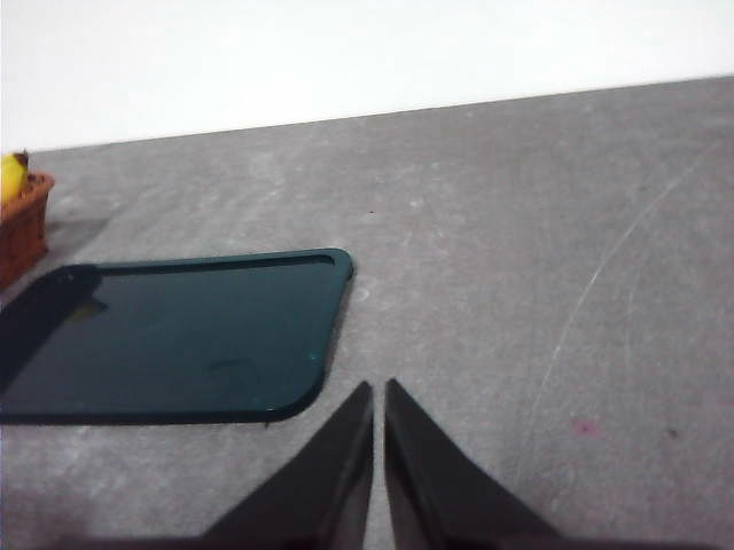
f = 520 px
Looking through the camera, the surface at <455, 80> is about 671 millimeters away.
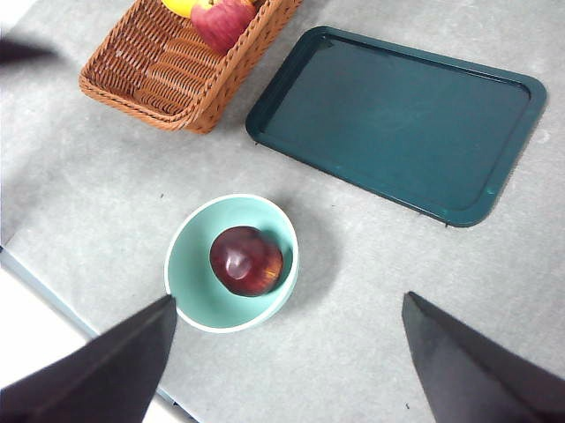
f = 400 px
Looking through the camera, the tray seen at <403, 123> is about 397 millimeters away.
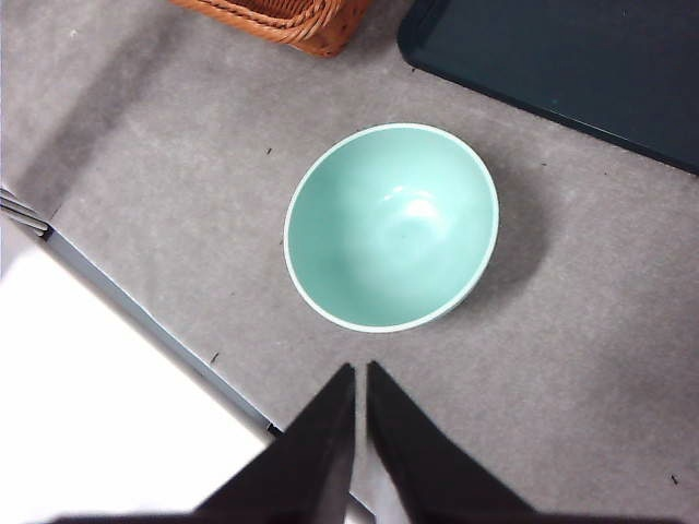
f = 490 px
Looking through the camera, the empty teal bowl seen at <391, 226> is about 320 millimeters away.
